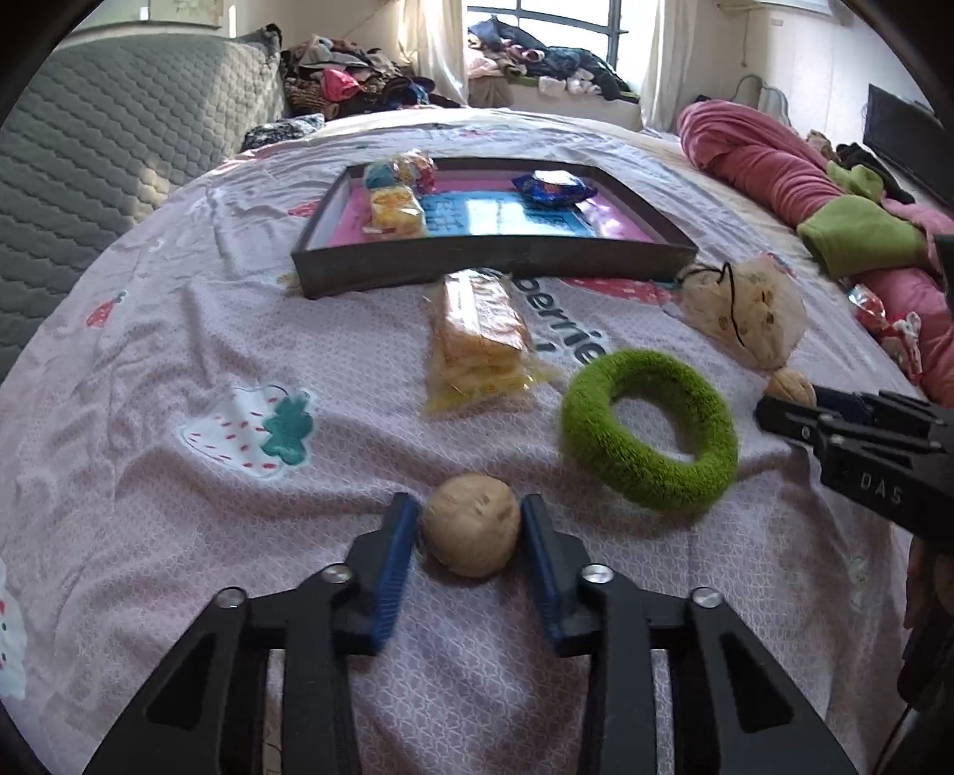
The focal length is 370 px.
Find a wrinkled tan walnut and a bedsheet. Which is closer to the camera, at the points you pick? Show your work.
Wrinkled tan walnut: at (471, 515), depth ≈ 10.3 cm
Bedsheet: at (177, 407), depth ≈ 15.2 cm
Compare the depths: 10.3 < 15.2
Closer: wrinkled tan walnut
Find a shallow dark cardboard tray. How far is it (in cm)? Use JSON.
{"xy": [389, 262], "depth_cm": 21.8}
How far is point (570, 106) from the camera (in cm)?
197.6
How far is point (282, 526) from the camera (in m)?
0.116
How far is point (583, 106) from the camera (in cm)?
197.0
